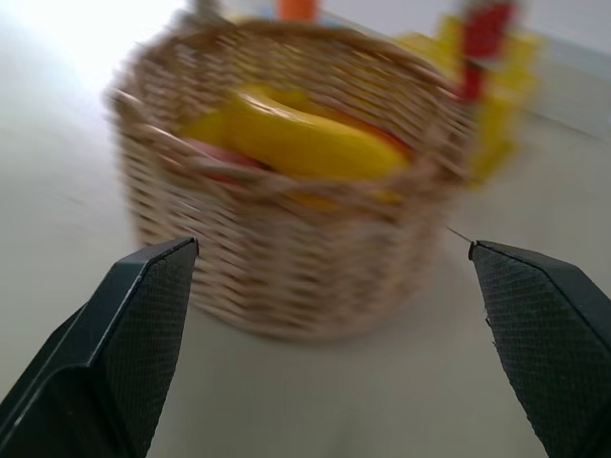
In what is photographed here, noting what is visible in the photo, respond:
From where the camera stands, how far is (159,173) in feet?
0.532

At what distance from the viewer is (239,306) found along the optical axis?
0.649 ft

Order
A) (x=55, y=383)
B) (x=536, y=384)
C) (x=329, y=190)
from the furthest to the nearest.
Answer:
(x=329, y=190) → (x=536, y=384) → (x=55, y=383)

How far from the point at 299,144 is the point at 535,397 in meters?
0.202

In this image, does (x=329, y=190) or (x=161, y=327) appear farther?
(x=329, y=190)

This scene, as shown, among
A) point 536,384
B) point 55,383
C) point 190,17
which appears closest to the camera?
point 55,383

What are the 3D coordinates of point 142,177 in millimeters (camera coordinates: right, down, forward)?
(-71, -22, 172)

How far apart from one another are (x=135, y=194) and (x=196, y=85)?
0.135 metres

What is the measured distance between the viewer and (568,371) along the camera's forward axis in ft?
0.218

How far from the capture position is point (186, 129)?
28.5cm

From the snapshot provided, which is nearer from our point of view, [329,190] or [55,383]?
[55,383]

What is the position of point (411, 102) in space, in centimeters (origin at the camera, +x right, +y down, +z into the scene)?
(7.1, -8.5, 27.1)

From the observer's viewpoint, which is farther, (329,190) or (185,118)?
(185,118)

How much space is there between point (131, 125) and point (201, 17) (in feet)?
0.454

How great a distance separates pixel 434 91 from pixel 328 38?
8.7 centimetres

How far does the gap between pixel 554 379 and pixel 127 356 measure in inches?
2.86

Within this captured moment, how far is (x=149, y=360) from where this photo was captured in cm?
7.1

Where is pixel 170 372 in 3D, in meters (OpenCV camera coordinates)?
(-0.028, 0.030, 0.081)

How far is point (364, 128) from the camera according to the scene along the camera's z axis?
291 millimetres

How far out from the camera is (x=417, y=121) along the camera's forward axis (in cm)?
27.0

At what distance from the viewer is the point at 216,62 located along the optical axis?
0.946 feet

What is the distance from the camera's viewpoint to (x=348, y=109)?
0.301 metres

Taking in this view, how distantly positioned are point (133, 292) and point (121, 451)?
26 mm
